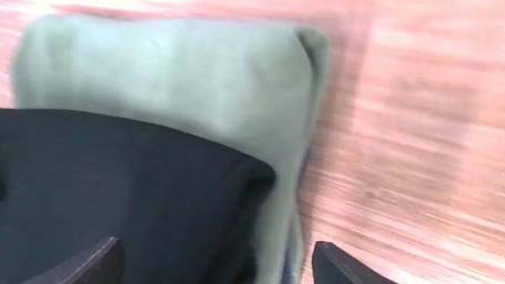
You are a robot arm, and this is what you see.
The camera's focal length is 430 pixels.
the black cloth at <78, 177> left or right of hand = left
